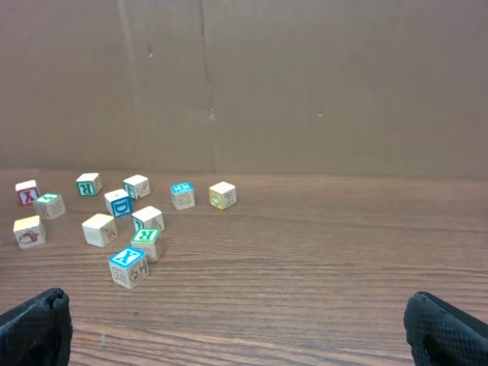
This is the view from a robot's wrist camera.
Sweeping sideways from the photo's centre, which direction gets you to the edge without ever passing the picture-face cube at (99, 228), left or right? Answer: right
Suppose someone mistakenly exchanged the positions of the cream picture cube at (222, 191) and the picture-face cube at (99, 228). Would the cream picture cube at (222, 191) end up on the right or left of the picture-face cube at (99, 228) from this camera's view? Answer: left
